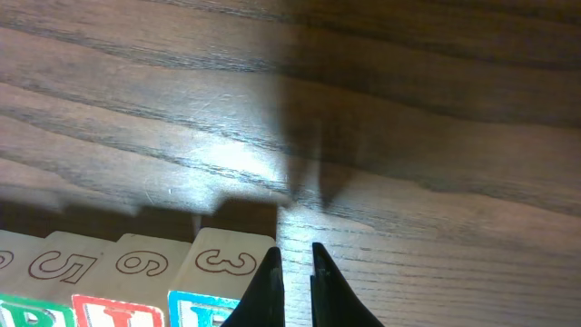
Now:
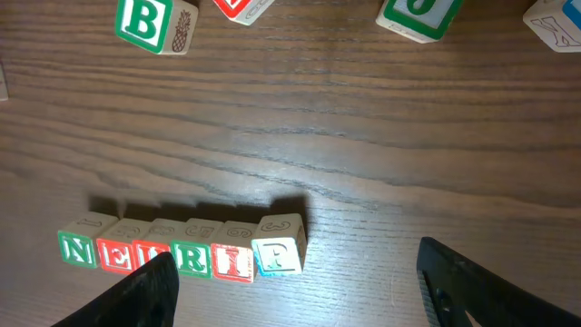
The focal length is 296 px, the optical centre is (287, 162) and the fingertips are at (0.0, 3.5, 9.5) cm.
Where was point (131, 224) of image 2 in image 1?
out of view
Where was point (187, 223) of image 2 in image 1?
[43, 245]
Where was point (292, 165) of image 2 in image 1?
[238, 141]
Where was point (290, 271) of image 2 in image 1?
out of view
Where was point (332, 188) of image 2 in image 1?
[317, 191]
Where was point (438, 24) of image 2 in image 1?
out of view
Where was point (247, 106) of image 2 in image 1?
out of view
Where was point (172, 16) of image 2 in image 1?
out of view
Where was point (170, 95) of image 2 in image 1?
out of view
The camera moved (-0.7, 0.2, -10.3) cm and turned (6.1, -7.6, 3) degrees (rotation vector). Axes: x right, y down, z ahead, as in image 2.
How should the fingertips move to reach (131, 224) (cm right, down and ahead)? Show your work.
Match in image 1: out of view, so can't triangulate
Depth ≈ 23.6 cm
Right of the camera ≈ -12.6 cm
Down from the camera ≈ 5.1 cm
Offset = (right, down, depth) - fingertips = (-12.6, 5.1, 23.6) - (0.0, 3.5, 9.5) = (-12.6, 1.6, 14.1) cm
Between the fingers? no
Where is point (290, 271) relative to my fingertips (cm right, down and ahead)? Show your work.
Match in image 1: out of view, so can't triangulate
Depth ≈ 19.6 cm
Right of the camera = (x - centre x) · depth / focal length = (290 - 287) · 19.6 / 296 = 0.2 cm
Down from the camera = (y - centre y) · depth / focal length = (271 - 162) · 19.6 / 296 = 7.2 cm
Offset = (right, down, depth) - fingertips = (0.2, 7.2, 19.6) - (0.0, 3.5, 9.5) = (0.2, 3.7, 10.1) cm
Between the fingers? no
